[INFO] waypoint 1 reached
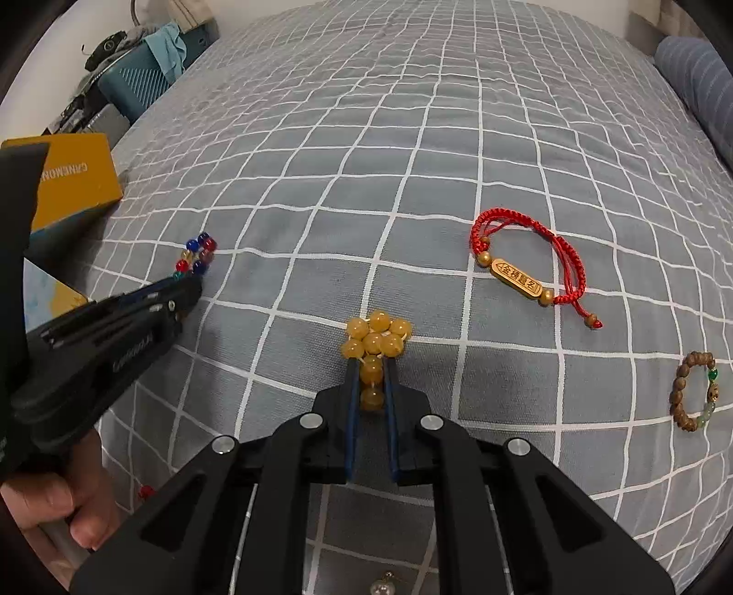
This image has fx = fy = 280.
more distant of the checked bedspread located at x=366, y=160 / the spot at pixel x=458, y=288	the checked bedspread located at x=366, y=160
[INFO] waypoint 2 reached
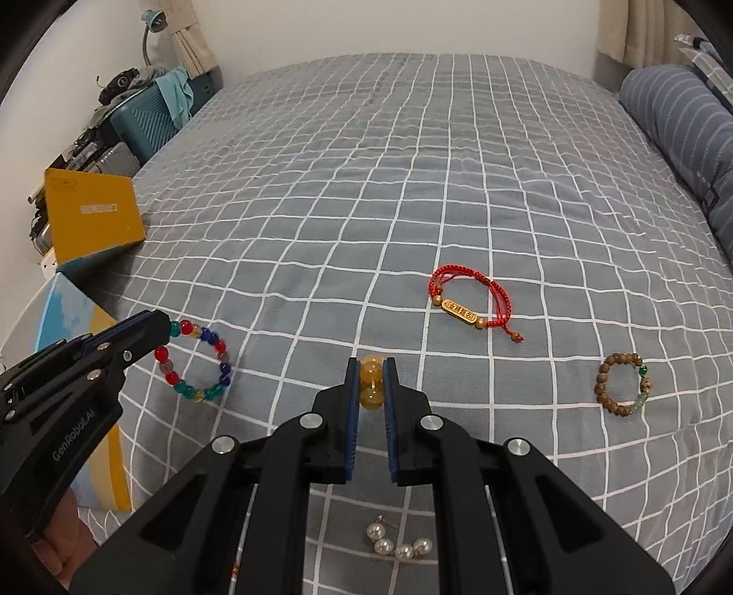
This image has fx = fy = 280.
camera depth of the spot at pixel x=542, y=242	25.0 centimeters
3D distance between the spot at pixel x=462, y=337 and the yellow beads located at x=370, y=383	10.9 centimeters
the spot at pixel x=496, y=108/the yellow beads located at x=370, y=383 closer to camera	the yellow beads located at x=370, y=383
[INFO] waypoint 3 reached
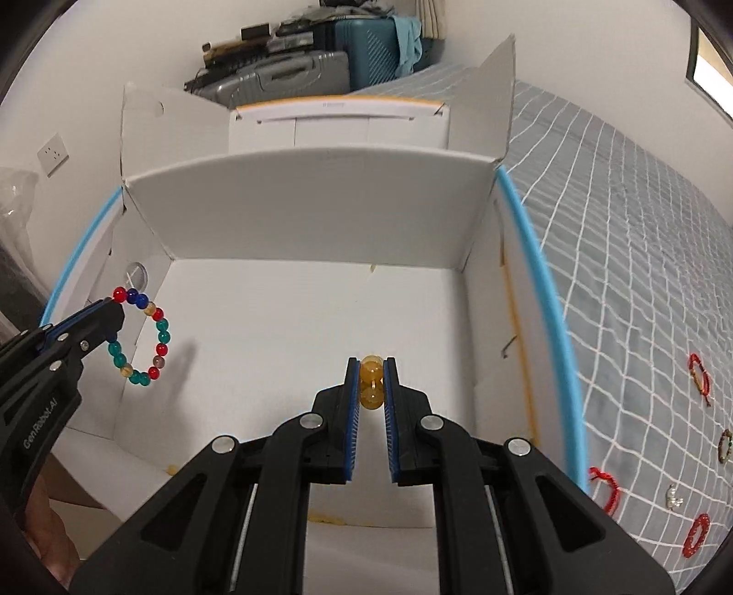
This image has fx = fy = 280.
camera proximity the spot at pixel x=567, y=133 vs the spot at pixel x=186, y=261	the spot at pixel x=186, y=261
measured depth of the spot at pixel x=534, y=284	11.8 centimeters
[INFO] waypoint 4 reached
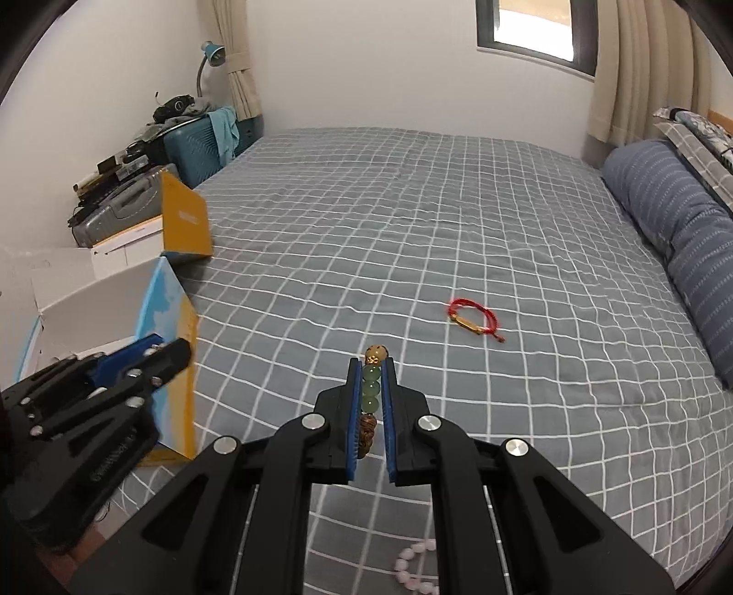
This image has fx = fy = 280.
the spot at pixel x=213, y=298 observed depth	40.2 centimeters
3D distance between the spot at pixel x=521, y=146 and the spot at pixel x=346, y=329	99.5 centimeters
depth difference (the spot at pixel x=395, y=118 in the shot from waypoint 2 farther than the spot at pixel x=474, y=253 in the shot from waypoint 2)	20.9 centimeters
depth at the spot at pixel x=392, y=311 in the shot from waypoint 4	37.8 centimeters
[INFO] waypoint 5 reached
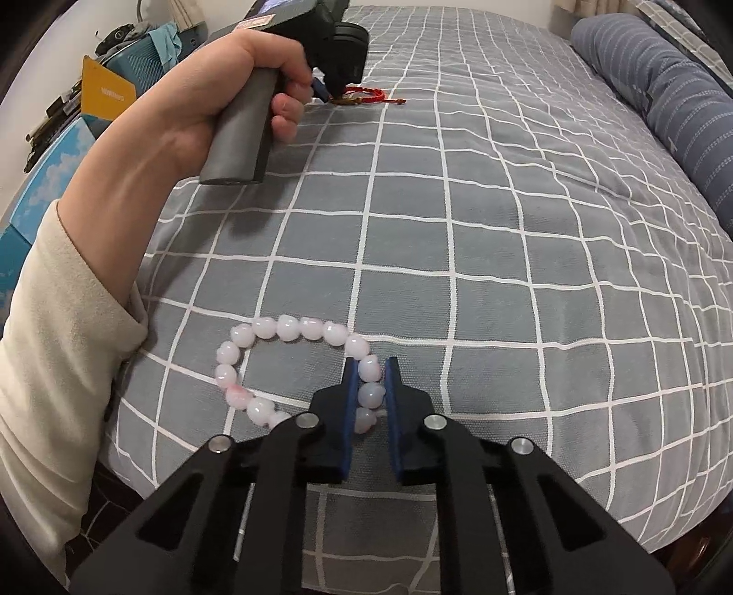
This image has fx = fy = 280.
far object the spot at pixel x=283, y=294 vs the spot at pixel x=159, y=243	the spot at pixel x=159, y=243
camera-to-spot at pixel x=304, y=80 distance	14.1 centimeters
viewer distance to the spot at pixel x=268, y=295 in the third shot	24.8 centimeters
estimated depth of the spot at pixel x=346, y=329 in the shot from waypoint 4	35.5 centimeters
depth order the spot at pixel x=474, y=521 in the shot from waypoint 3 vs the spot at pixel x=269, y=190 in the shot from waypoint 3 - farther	the spot at pixel x=269, y=190 in the shot from waypoint 3
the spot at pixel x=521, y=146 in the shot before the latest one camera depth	85.6 centimeters
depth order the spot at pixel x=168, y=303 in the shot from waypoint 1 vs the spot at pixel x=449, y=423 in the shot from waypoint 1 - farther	the spot at pixel x=168, y=303 in the shot from waypoint 1
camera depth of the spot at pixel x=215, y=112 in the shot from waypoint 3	30.5 centimeters
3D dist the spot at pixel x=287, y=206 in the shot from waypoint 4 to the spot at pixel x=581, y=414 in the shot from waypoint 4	71.8 centimeters
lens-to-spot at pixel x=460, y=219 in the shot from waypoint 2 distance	28.0 centimeters
